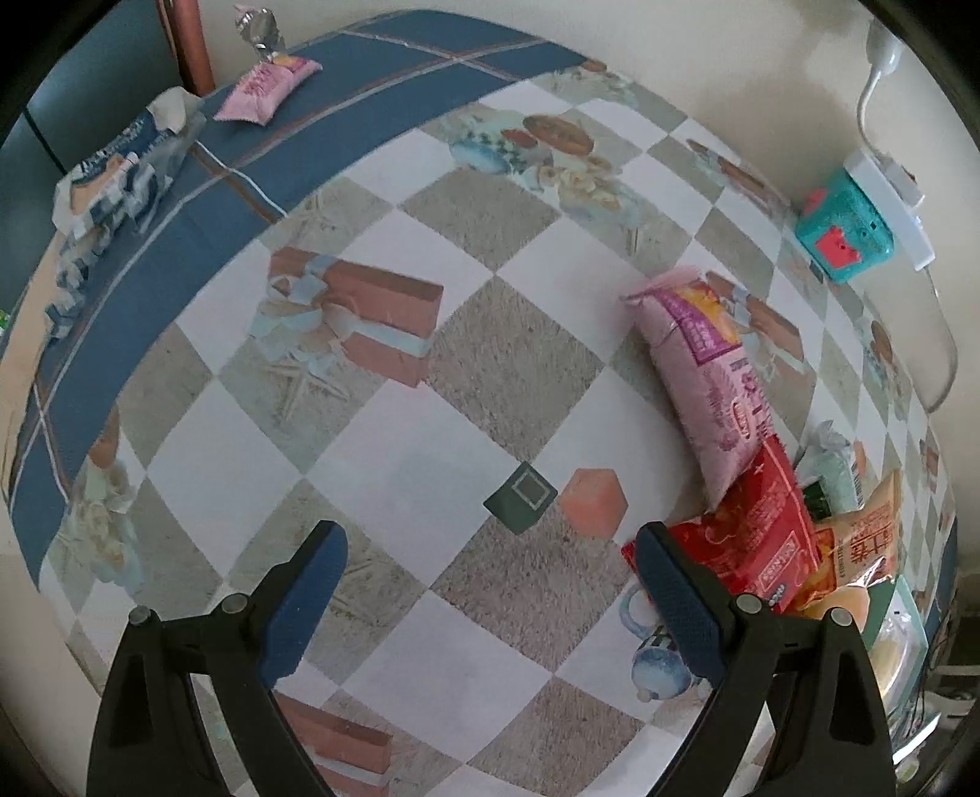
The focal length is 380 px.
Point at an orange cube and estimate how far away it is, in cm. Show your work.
Pixel: (593, 504)
Edges: (577, 532), (612, 469)
Size in pixels = √((612 - 577)² + (532 - 469)²) = 72 px
Real size ≈ 3.0 cm
Distance = focal length × real size / size in pixels = 380 × 3.0 / 72 = 15.8 cm
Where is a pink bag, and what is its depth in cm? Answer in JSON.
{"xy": [702, 363], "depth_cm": 13.4}
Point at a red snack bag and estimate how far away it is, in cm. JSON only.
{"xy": [757, 543], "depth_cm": 11.4}
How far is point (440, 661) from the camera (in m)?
0.128
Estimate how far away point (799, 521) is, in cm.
11.8
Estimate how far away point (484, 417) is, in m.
0.152
